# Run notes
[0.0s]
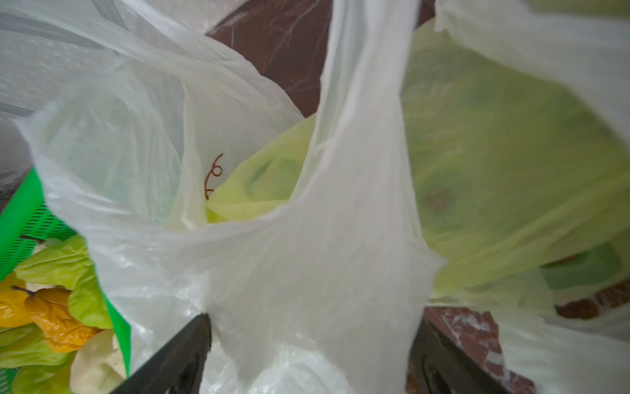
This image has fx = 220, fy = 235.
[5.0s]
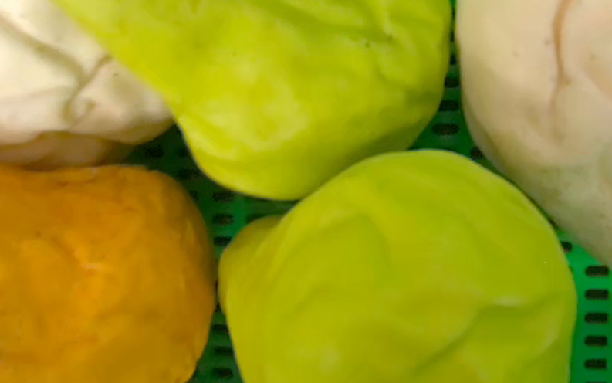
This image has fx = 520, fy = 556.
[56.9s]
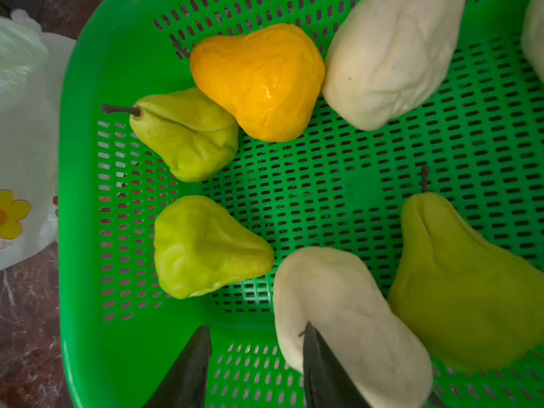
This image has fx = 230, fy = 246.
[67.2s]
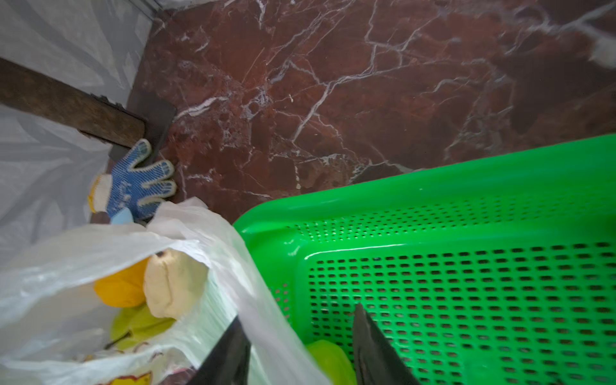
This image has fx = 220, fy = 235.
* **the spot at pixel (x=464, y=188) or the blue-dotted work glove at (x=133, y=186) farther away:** blue-dotted work glove at (x=133, y=186)
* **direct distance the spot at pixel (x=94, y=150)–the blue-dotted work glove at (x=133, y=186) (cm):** 20.2
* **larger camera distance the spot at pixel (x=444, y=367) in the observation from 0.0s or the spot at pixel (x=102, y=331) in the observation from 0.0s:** spot at pixel (x=102, y=331) in the observation from 0.0s
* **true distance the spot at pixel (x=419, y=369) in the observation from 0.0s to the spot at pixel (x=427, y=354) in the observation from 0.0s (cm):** 1.1
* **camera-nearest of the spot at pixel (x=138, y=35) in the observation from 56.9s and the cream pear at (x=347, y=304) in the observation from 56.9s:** cream pear at (x=347, y=304) in the observation from 56.9s
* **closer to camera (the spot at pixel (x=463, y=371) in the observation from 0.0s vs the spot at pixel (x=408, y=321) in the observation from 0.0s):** spot at pixel (x=463, y=371) in the observation from 0.0s
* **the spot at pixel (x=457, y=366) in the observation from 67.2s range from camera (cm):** 17.4
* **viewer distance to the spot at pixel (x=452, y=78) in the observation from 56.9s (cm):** 17.7
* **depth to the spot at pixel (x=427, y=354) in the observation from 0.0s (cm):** 8.1
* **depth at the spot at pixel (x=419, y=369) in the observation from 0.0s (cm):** 8.7
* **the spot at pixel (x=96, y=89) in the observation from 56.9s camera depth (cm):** 15.1
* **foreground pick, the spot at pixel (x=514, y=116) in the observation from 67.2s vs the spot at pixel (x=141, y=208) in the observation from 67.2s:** spot at pixel (x=514, y=116) in the observation from 67.2s
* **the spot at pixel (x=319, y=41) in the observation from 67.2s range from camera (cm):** 28.1
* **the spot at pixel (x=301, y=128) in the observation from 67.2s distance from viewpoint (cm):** 27.3
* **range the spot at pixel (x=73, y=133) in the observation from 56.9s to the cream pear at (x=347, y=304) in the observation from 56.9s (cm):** 19.3
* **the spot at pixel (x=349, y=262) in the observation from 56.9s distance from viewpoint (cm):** 13.5
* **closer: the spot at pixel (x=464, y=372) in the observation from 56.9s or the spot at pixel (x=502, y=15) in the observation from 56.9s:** spot at pixel (x=464, y=372) in the observation from 56.9s
